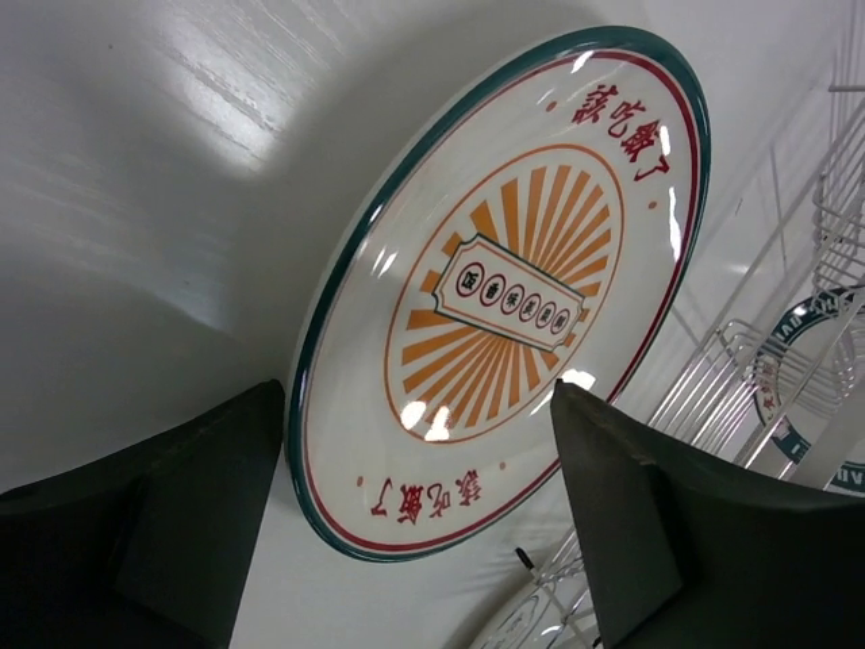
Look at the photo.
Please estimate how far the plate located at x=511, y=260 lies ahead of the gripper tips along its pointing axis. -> about 2.2 in
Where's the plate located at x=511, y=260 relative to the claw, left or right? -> right
